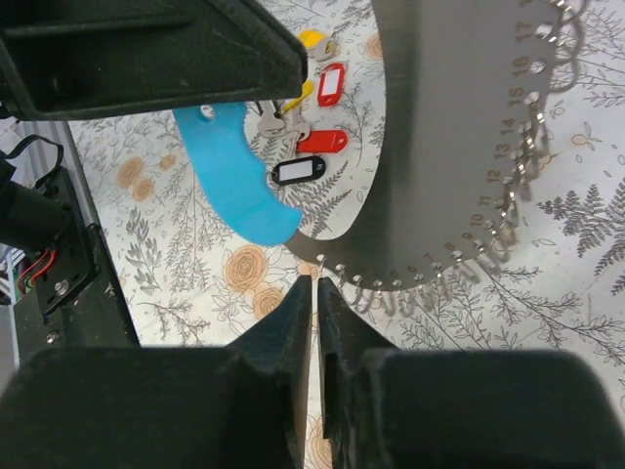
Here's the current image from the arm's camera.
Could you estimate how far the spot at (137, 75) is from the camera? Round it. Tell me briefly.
I'd estimate 0.12 m.

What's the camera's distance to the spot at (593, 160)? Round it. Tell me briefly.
Roughly 0.23 m from the viewpoint.

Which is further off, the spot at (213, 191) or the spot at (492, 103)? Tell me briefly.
My answer is the spot at (213, 191).

